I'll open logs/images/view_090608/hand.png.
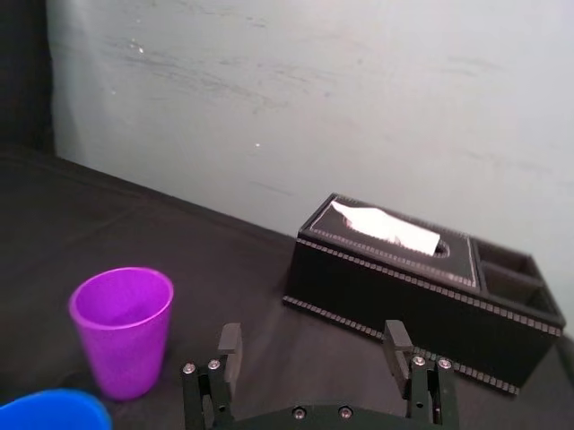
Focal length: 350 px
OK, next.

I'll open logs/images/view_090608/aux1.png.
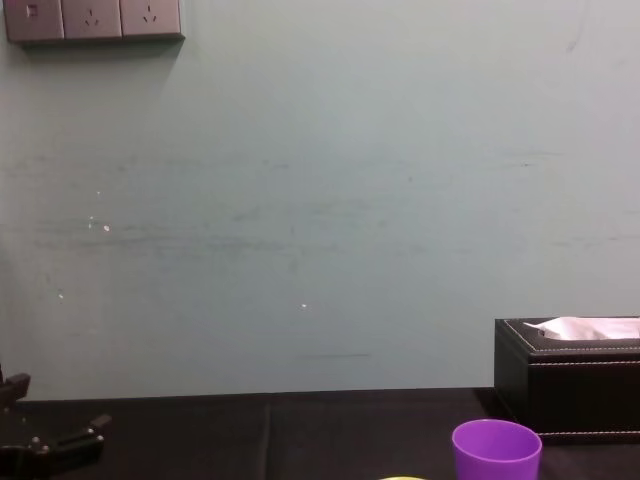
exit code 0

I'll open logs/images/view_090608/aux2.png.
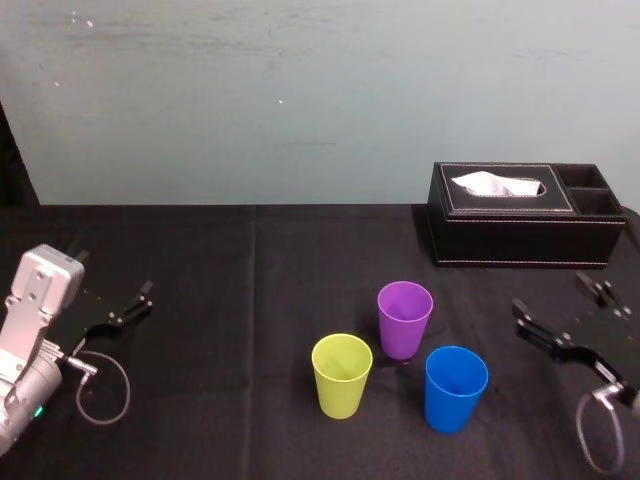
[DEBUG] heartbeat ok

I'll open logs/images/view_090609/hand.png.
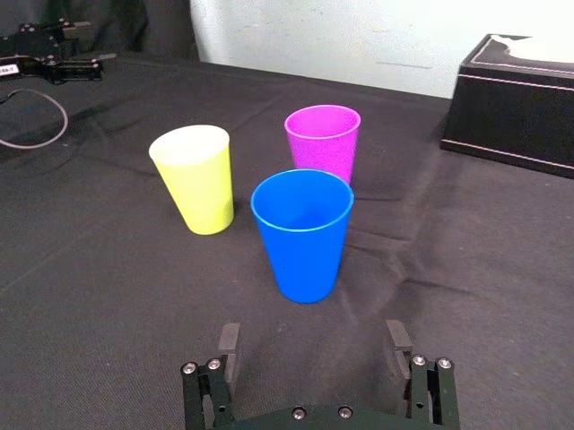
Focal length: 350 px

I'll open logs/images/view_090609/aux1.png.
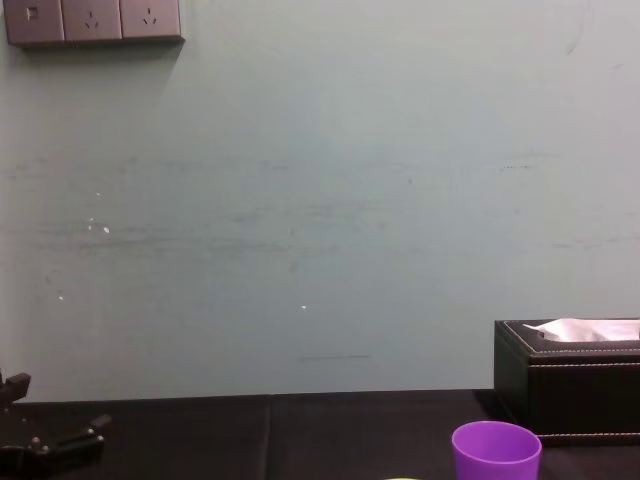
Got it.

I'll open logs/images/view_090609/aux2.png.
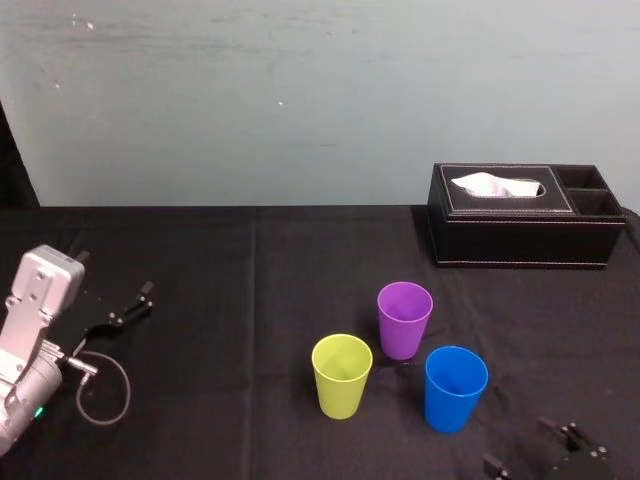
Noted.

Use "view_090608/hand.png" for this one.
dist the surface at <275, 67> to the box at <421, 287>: 55 cm
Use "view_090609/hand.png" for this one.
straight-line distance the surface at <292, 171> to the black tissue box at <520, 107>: 25 cm
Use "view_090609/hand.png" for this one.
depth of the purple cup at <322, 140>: 28 cm
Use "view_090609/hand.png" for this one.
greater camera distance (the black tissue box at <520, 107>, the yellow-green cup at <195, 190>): the black tissue box
